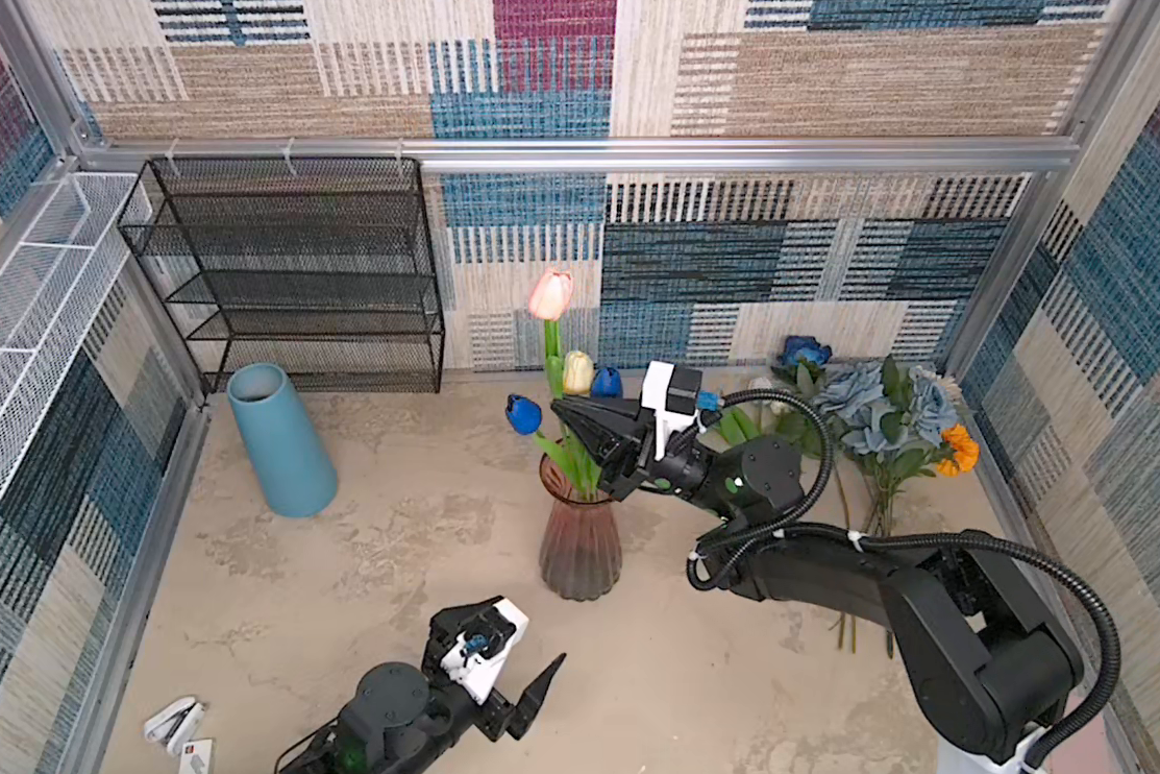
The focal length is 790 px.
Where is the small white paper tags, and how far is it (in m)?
(175, 727), 0.860 m
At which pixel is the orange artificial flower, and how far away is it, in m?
(966, 451), 1.097 m
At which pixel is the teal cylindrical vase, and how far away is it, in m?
(296, 477), 1.049 m
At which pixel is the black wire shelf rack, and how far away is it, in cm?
(320, 270), 112.2 cm
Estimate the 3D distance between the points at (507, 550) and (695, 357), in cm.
47.7
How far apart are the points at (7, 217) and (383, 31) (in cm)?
45.1
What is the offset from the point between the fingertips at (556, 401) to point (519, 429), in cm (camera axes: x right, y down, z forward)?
-3.7, 2.5, 6.6
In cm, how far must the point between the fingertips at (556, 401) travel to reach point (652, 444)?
10.1
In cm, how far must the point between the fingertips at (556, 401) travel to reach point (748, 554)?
22.7
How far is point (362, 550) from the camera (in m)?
1.040
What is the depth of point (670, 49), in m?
0.899
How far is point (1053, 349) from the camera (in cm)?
105.0
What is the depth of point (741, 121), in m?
0.975
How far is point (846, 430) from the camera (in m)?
1.100
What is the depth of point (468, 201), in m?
1.054
